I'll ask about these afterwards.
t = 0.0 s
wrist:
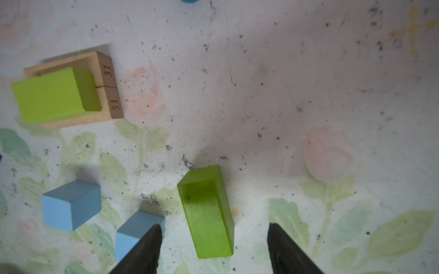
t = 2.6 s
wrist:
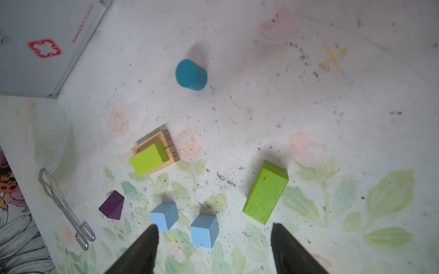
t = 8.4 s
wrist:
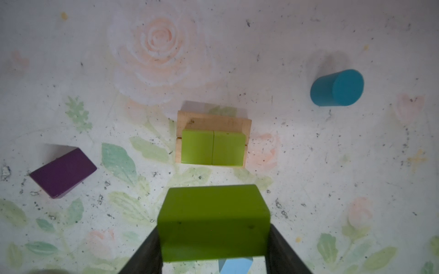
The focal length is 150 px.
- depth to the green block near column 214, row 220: 8.0 centimetres
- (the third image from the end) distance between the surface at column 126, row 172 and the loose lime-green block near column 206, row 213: 9.3 centimetres
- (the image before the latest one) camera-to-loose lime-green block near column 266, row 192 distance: 17.3 centimetres
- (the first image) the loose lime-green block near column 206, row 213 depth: 11.4 centimetres
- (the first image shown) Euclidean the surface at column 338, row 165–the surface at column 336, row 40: 8.5 centimetres
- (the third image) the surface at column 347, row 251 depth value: 21.6 centimetres
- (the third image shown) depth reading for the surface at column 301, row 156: 18.3 centimetres
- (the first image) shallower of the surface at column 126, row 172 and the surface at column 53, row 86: the surface at column 53, row 86
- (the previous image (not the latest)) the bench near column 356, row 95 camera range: 15.3 centimetres
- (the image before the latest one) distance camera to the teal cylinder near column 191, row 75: 18.1 centimetres
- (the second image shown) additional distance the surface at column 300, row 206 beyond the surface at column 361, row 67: 4.2 centimetres
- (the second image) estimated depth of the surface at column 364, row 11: 14.2 centimetres
